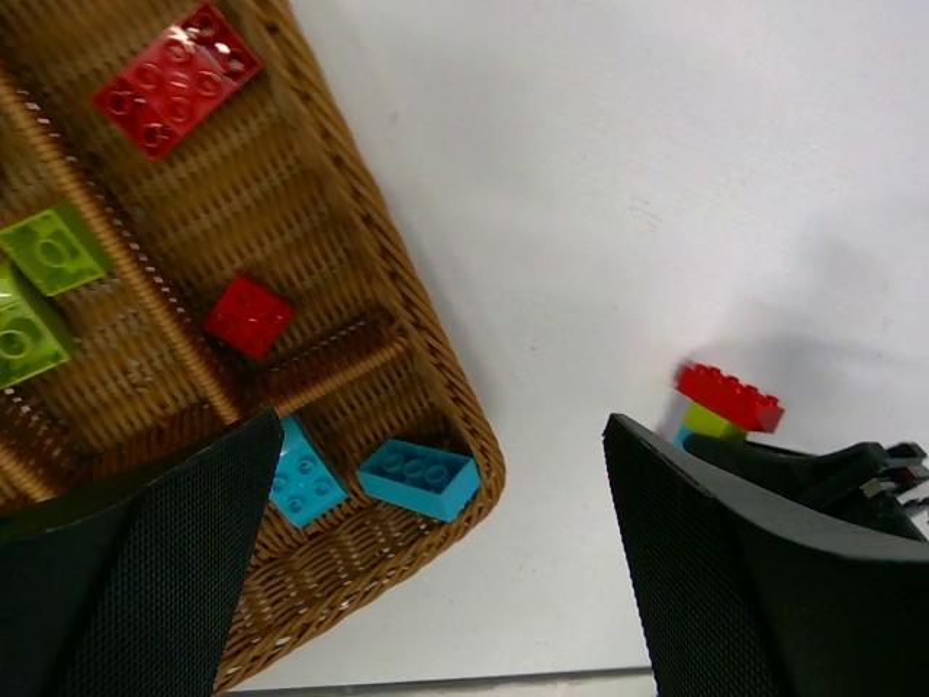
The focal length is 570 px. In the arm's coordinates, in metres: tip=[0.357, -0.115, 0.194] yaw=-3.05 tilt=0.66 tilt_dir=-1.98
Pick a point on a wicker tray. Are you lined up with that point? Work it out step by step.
Wicker tray: at (269, 195)
Going straight down, the gripper lands at: (340, 287)
Error right in the image ≈ -0.033 m
Error up in the image ≈ 0.049 m
Image right, in the arm's axes = (cos(yaw), sin(yaw)) = (cos(-3.05), sin(-3.05)) = (-0.996, -0.091)
Image up, in the arm's axes = (-sin(yaw), cos(yaw)) = (0.091, -0.996)
Move = error right × image right + error up × image up = -0.033 × (-0.996, -0.091) + 0.049 × (0.091, -0.996) = (0.037, -0.046) m
New position = tip + move = (0.357, -0.115) + (0.037, -0.046) = (0.394, -0.161) m
Distance to move = √(0.037² + (-0.046)²) = 0.059 m
Lined up (within 0.02 m)? 0.059 ≥ 0.02, so no
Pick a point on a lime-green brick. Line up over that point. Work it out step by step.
Lime-green brick: at (52, 247)
Going straight down, the gripper lands at: (340, 287)
Error right in the image ≈ -0.123 m
Error up in the image ≈ 0.029 m
Image right, in the arm's axes = (cos(yaw), sin(yaw)) = (cos(-3.05), sin(-3.05)) = (-0.996, -0.091)
Image up, in the arm's axes = (-sin(yaw), cos(yaw)) = (0.091, -0.996)
Move = error right × image right + error up × image up = -0.123 × (-0.996, -0.091) + 0.029 × (0.091, -0.996) = (0.125, -0.018) m
New position = tip + move = (0.357, -0.115) + (0.125, -0.018) = (0.482, -0.133) m
Distance to move = √(0.125² + (-0.018)²) = 0.126 m
Already lined up (within 0.02 m)? 0.126 ≥ 0.02, so no
